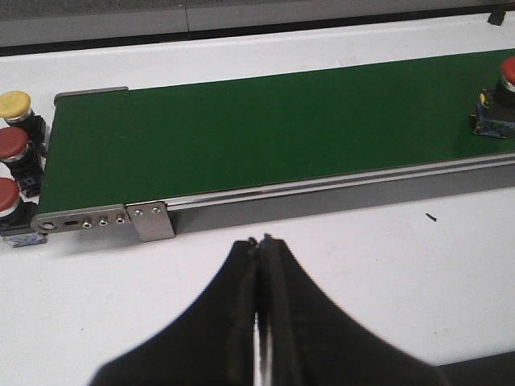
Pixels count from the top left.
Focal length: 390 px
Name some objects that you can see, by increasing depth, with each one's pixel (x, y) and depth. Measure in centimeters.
- red and black button: [10, 190], 35.2 cm
- red and black button: [14, 141], 38.5 cm
- green metal board: [124, 147], 38.9 cm
- small black plastic piece: [496, 17], 62.5 cm

